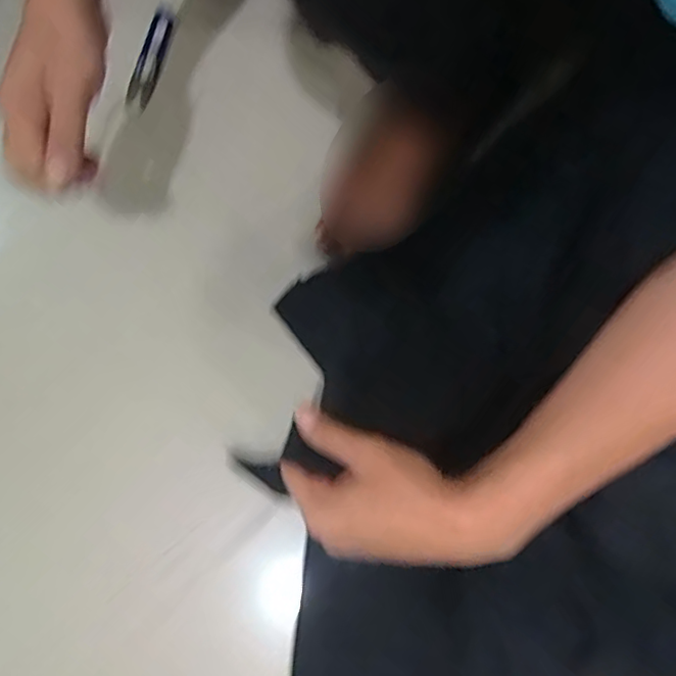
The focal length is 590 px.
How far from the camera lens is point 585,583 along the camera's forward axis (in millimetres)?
517

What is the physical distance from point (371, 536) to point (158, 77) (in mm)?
539

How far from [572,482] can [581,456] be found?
0.017 meters

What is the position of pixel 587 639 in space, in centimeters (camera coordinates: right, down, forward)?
(21.3, 25.8, 50.2)

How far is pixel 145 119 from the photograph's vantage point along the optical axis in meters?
0.639

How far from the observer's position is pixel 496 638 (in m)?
0.515

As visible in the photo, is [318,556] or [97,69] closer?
[97,69]

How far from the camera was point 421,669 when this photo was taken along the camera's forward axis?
0.516 meters

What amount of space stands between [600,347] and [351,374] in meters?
0.239

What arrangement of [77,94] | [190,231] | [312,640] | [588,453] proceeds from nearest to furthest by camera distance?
[588,453] → [77,94] → [312,640] → [190,231]

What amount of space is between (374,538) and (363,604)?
0.202m

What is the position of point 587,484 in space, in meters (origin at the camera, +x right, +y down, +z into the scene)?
(0.151, 0.089, 0.359)

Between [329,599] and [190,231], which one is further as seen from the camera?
[190,231]

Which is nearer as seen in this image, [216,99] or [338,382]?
[338,382]

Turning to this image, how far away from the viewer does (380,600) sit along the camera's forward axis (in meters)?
0.539

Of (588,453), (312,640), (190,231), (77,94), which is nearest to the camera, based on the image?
(588,453)

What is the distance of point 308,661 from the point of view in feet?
1.728

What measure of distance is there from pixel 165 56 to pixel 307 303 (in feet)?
1.056

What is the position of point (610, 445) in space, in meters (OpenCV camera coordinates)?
(0.160, 0.064, 0.353)

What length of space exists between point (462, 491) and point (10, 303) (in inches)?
27.99

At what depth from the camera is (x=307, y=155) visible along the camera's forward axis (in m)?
0.617

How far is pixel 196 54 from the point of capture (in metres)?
0.652

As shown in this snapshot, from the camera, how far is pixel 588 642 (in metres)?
0.501
